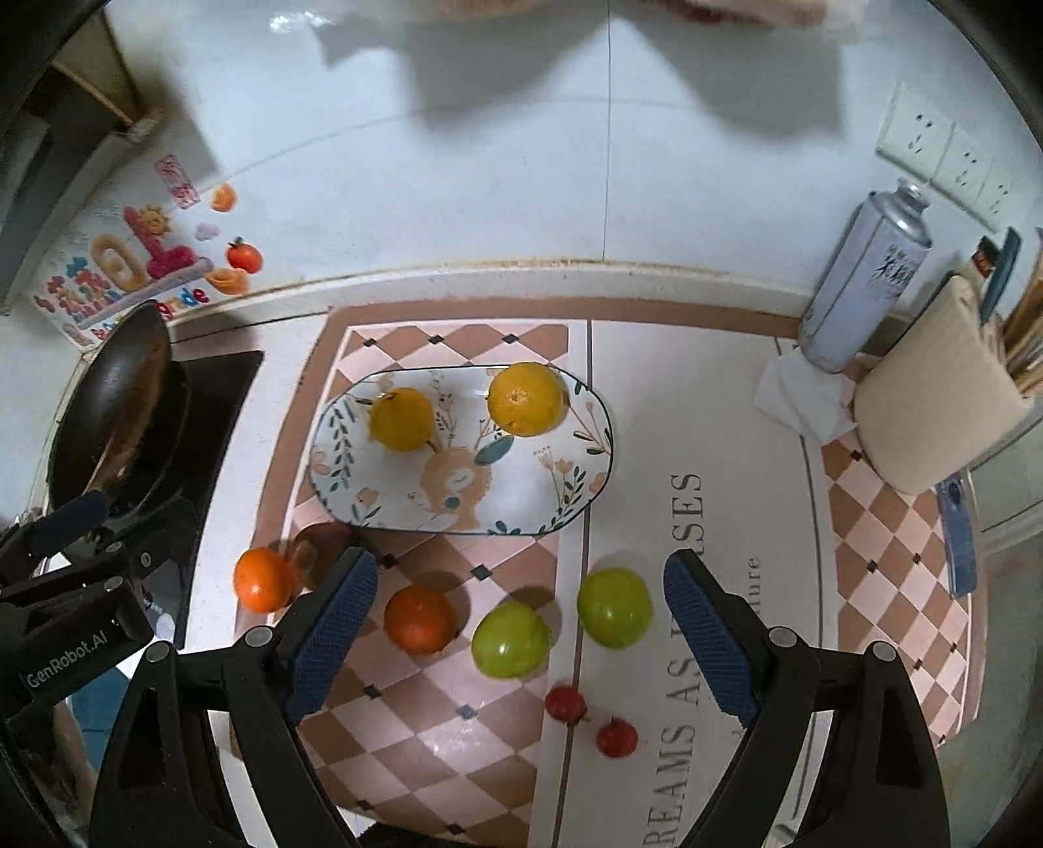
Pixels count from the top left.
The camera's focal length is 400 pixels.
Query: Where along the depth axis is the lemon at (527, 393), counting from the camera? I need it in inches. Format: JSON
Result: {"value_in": 12.0}
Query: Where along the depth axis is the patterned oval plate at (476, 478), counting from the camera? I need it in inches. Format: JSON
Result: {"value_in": 13.4}
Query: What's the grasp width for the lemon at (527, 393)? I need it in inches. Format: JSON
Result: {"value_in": 2.5}
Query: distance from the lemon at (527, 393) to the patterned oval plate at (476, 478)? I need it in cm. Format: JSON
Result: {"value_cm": 8.8}
